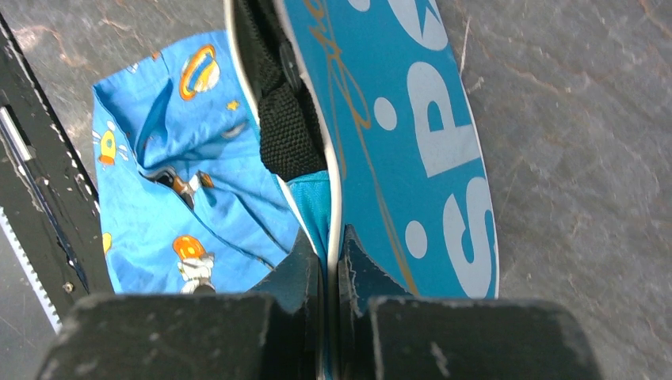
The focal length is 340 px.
Not the pixel distance, the real one: how far is the spot at pixel [513, 285] from the spot at pixel [219, 286]?
About 0.27 m
How far back from the lens is the spot at pixel [272, 136]?
About 0.11 m
Estimate the camera's range to the spot at pixel [513, 285].
About 0.30 m
Which is the closer of the two, the spot at pixel [62, 106] or the spot at pixel [591, 189]?
The spot at pixel [591, 189]
What's nearer the camera in this picture, the spot at pixel [63, 48] or the spot at pixel [294, 127]?
The spot at pixel [294, 127]
What's the distance to the spot at pixel [219, 286] from the camera position?
About 0.34 m
Distance of the spot at pixel [294, 127] relative to the spot at pixel [62, 106]?
About 0.41 m
